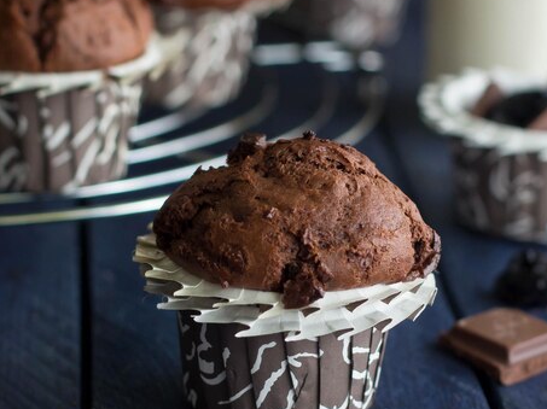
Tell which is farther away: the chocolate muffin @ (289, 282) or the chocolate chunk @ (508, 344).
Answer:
chocolate chunk
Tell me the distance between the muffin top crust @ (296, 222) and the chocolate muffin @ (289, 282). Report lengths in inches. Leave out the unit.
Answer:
0.6
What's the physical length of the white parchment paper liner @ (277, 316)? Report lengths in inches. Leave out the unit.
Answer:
2.7
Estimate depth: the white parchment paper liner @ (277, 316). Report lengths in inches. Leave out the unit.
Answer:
16.3
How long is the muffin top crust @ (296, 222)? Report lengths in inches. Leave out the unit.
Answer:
2.7
